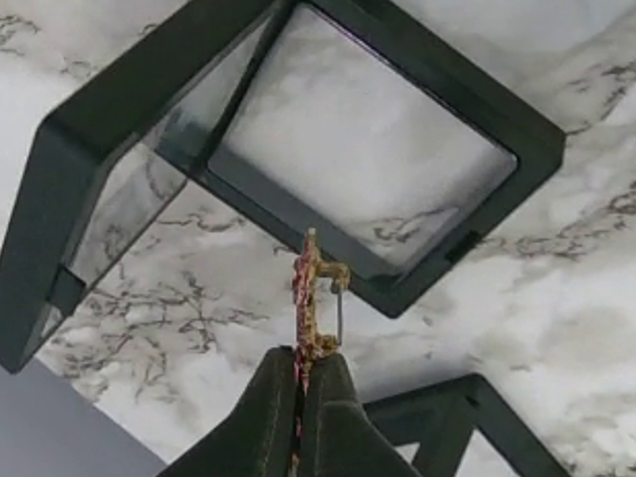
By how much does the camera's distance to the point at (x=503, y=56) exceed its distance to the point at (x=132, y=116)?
The camera's distance to the point at (x=503, y=56) is greater than its distance to the point at (x=132, y=116) by 47 mm.

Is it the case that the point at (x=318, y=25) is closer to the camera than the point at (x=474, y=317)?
yes

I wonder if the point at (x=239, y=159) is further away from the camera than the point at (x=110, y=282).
no

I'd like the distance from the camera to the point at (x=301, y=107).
The camera's distance to the point at (x=301, y=107) comes out to 191 mm.

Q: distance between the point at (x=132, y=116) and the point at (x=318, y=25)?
The point at (x=318, y=25) lies at a distance from the point at (x=132, y=116) of about 69 mm.

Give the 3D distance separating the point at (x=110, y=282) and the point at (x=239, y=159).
The segment joining the point at (x=110, y=282) and the point at (x=239, y=159) has a length of 85 mm.

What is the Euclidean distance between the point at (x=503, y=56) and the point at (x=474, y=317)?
The distance of the point at (x=503, y=56) from the point at (x=474, y=317) is about 77 mm.

